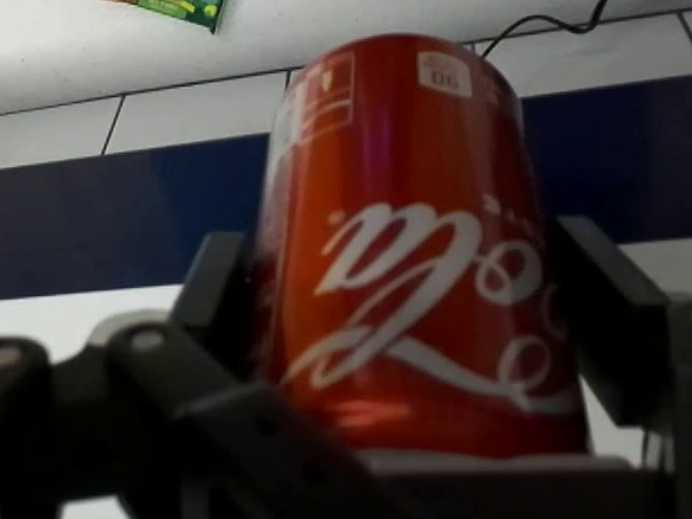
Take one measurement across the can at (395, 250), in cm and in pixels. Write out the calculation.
Physical size ≈ 5.1 cm
Opposite edges: (256, 259), (547, 241)
Size in pixels = √((547 - 256)² + (259 - 241)²) = 292 px
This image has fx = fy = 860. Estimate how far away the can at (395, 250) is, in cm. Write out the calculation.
Depth = focal length × physical size / size in pixels = 860 × 5.1 / 292 = 15.0 cm
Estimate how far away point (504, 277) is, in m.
0.136
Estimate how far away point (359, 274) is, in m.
0.136
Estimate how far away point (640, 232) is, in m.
0.236
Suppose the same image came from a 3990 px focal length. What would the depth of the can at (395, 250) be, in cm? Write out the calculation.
Depth = focal length × physical size / size in pixels = 3990 × 5.1 / 292 = 69.7 cm
